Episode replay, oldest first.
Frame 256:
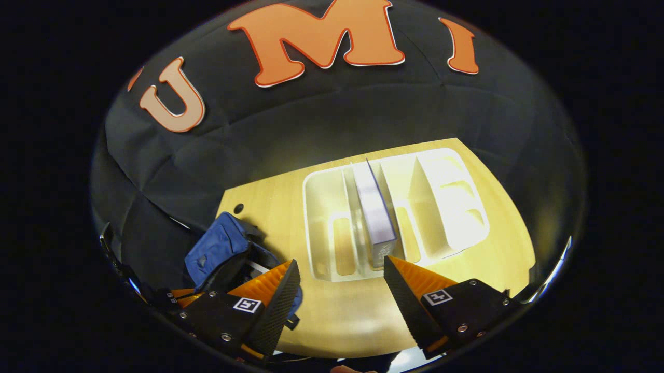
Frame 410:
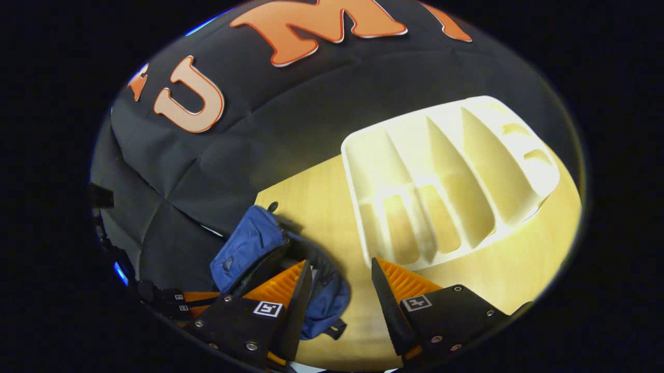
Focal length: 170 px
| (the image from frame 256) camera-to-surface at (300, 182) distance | 60.6 cm |
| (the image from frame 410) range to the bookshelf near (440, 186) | 30.9 cm |
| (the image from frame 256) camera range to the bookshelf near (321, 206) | 42.8 cm |
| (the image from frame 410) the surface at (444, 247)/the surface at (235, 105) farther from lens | the surface at (235, 105) |
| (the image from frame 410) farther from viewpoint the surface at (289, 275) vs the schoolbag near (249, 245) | the schoolbag near (249, 245) |
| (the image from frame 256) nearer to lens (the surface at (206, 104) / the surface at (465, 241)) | the surface at (465, 241) |
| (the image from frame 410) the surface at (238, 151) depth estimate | 48.9 cm |
